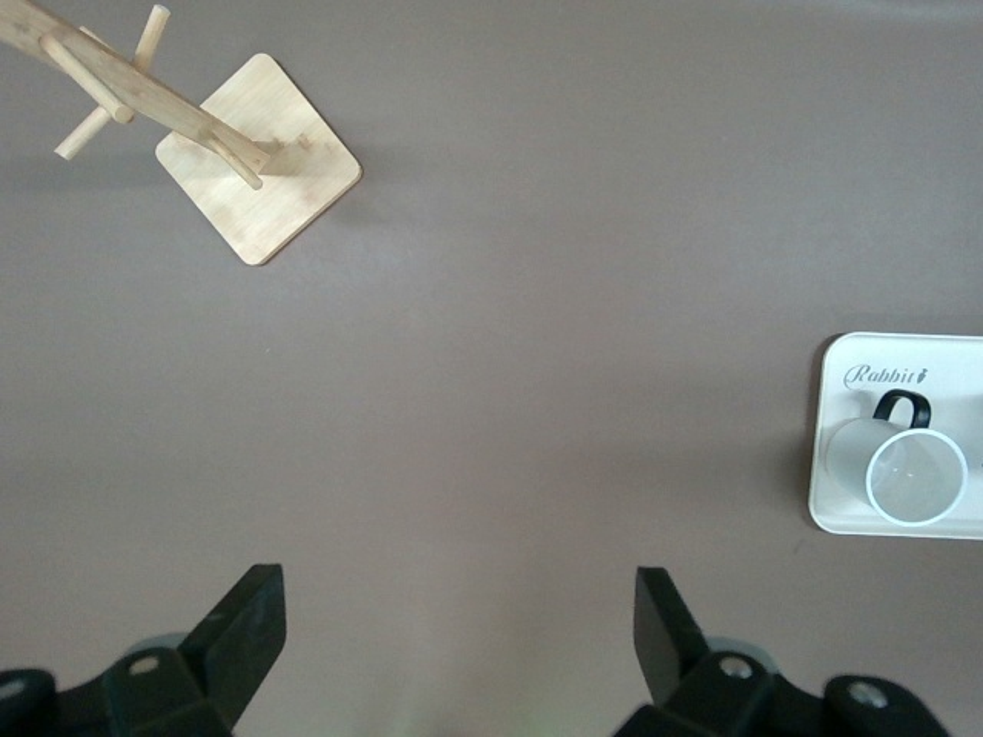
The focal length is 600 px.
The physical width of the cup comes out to 0.093 m.
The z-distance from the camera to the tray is 0.631 m.
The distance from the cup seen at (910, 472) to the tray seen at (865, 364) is 0.123 m.
